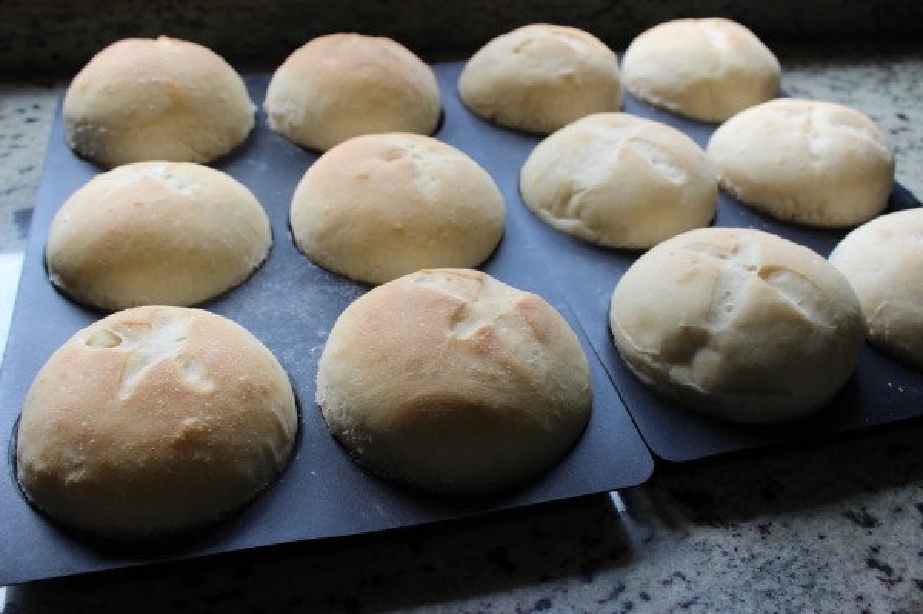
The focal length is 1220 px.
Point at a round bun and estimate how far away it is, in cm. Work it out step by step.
Position in the image: (153, 423)
Opposite edges: (17, 460), (288, 387)
Apparent size = sqrt((288 - 17)**2 + (460 - 387)**2) = 281 px
Physical size ~ 9.8 cm
Depth = focal length * physical size / apparent size = 1220 * 9.8 / 281 = 42.5 cm
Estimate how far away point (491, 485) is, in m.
0.441
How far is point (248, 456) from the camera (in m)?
0.432
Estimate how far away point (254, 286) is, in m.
0.524
